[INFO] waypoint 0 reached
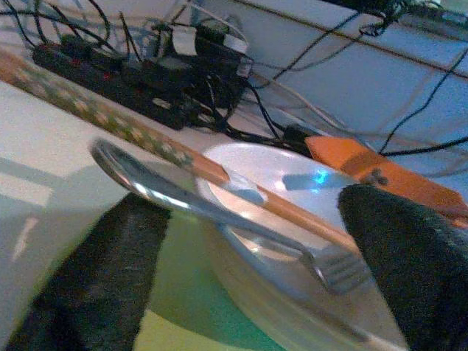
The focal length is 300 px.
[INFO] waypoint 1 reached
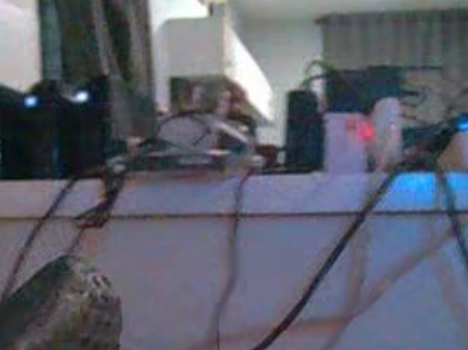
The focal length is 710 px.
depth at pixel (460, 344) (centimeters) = 63.3
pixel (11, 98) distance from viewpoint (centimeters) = 80.2
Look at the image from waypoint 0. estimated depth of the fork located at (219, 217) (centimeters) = 10.2
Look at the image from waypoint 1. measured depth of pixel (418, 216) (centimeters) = 64.0
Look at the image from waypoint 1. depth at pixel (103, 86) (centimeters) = 75.5
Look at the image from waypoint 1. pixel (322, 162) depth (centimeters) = 72.2
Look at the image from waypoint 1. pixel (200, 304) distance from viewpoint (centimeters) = 67.4
